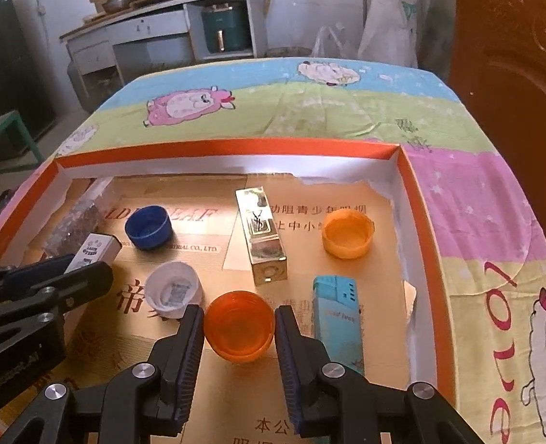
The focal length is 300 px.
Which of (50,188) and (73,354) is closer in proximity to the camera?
(73,354)

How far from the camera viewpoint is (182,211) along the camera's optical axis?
20.2cm

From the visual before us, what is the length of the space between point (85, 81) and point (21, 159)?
33.63 inches

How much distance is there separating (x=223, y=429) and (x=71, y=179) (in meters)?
0.259

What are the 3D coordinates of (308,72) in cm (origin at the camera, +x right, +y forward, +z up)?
(5.4, 38.1, 21.0)

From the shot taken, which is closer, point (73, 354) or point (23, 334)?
point (23, 334)

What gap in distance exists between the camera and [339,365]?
3.02 inches

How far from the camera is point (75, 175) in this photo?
0.780 ft

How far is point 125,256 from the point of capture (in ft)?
0.580

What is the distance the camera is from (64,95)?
200.6cm

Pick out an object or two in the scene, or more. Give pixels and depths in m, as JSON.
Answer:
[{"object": "turquoise lighter", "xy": [336, 315], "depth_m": 0.131}, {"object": "deep orange cap", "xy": [239, 326], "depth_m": 0.117}]

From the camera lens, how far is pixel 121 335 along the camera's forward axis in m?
0.139

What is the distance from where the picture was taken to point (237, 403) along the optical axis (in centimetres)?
11.6

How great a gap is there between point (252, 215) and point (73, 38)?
1.949 metres

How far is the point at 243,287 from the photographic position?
0.157m

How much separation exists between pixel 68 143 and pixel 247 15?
1376mm

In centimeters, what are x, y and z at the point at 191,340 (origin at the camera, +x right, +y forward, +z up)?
(-2.6, 8.8, -3.8)

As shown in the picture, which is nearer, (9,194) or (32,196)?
(32,196)
